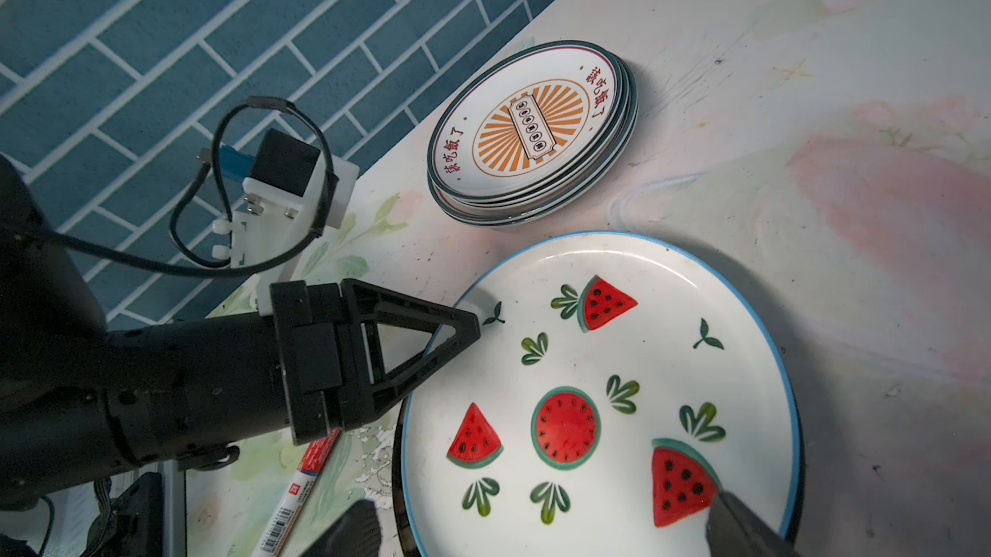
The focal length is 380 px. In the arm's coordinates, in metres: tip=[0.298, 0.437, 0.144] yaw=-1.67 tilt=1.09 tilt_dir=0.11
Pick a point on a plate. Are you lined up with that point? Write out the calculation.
Plate: at (574, 439)
Spot straight below the gripper: (621, 540)
Error right in the picture ≈ -0.021 m
Error up in the picture ≈ 0.047 m
Picture right, in the arm's axes = (cos(yaw), sin(yaw)) = (cos(-1.67), sin(-1.67)) = (-0.099, -0.995)
Picture up, in the arm's axes = (-sin(yaw), cos(yaw)) = (0.995, -0.099)
Move = error right * picture right + error up * picture up = -0.021 * (-0.099, -0.995) + 0.047 * (0.995, -0.099) = (0.049, 0.016) m
Goal = tip + move = (0.298, 0.437) + (0.049, 0.016) = (0.347, 0.453) m
Length of the move = sqrt(0.049^2 + 0.016^2) = 0.052 m
Lined up (within 0.02 m)? 0.052 >= 0.02, so no
